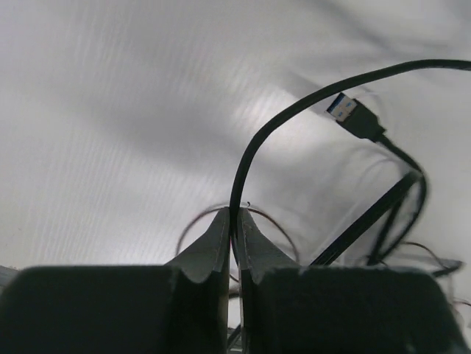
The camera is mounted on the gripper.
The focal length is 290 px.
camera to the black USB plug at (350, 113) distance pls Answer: 18.8cm
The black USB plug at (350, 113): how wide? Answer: 1.9cm
